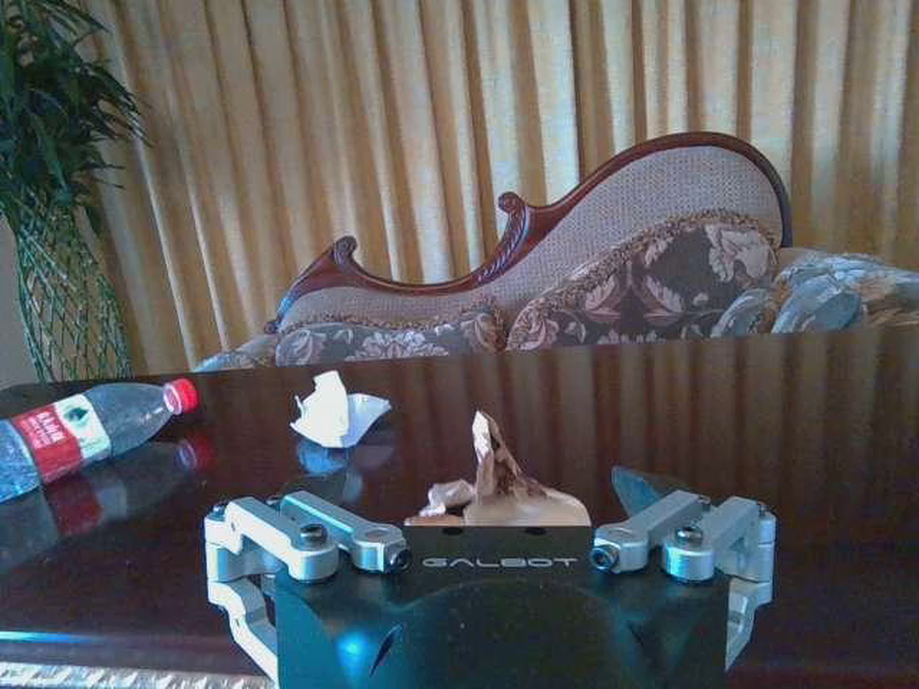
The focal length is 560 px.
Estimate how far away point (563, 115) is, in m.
2.117
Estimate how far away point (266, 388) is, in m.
0.632
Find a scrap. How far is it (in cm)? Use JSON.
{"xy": [496, 487], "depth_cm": 35.3}
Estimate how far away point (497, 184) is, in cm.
227.2
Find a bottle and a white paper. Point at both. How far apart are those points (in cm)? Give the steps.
Bottle: pixel (88, 428), depth ≈ 46.7 cm
White paper: pixel (335, 411), depth ≈ 45.7 cm
Gap in the image plane ≈ 21.1 cm
Depth gap = 46.7 − 45.7 = 1.0 cm
Total distance = √(gap in the image plane² + depth gap²) = √(21.1² + 1.0²) = 21.1 cm
